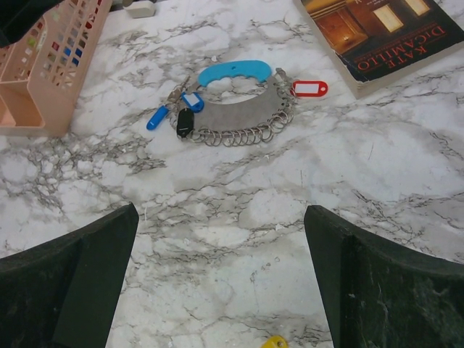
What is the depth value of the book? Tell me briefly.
The book sits 13.4 inches from the camera.
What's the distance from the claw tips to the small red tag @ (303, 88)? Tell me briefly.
The small red tag @ (303, 88) sits 11.2 inches from the gripper's fingertips.
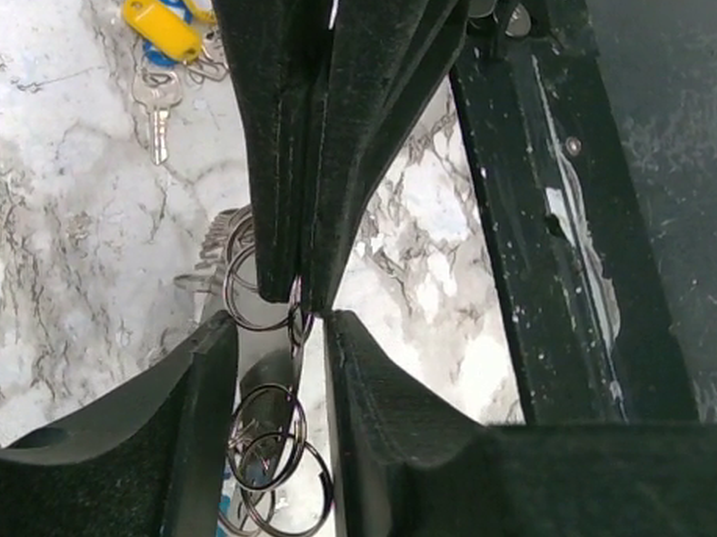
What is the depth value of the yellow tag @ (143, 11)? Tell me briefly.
The yellow tag @ (143, 11) sits 12.9 inches from the camera.
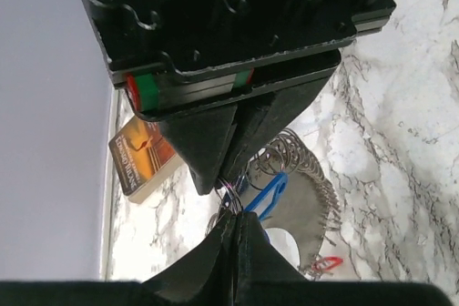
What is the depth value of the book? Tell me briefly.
The book sits 20.5 inches from the camera.
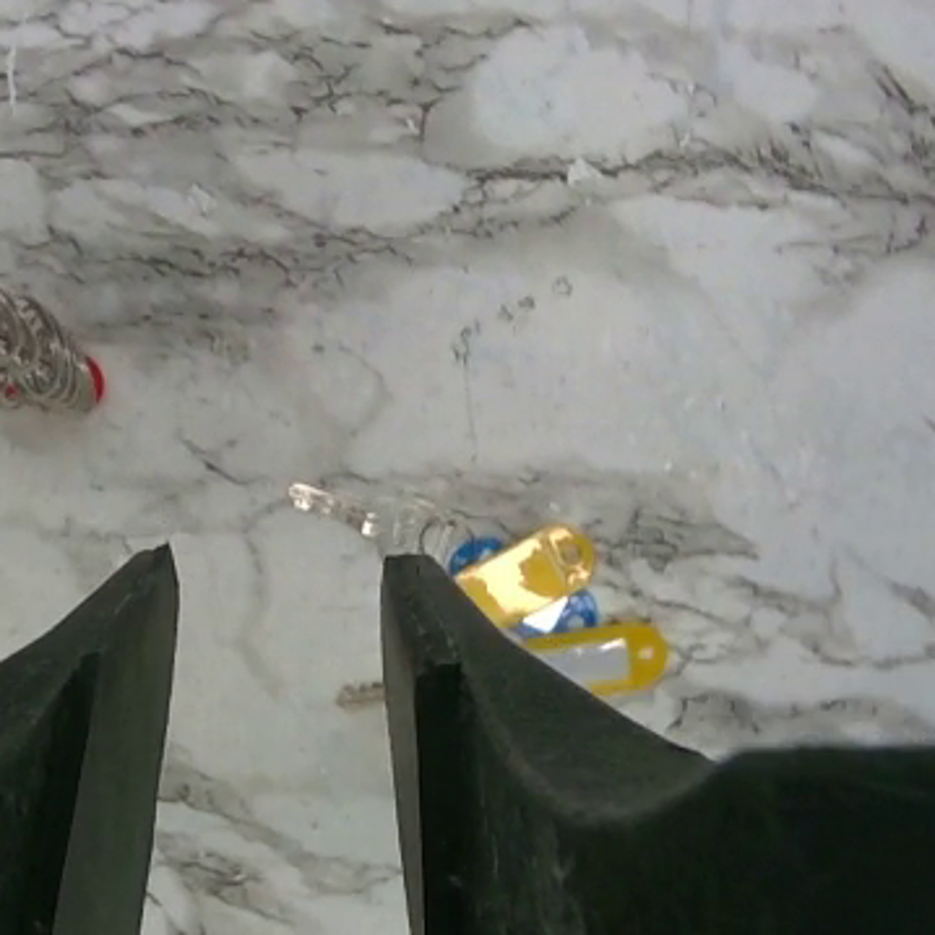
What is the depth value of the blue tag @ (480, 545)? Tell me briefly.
The blue tag @ (480, 545) sits 12.7 inches from the camera.
